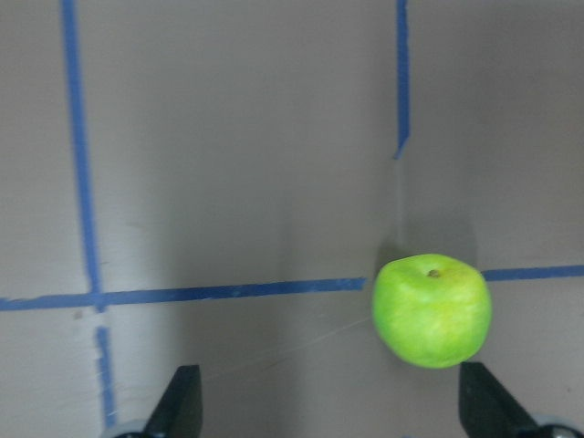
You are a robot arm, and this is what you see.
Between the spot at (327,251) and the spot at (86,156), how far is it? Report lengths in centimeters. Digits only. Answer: 19.4
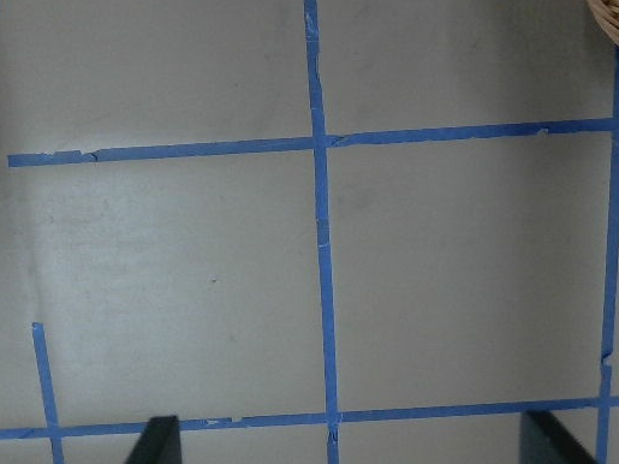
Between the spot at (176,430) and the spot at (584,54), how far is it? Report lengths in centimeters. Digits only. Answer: 41.9
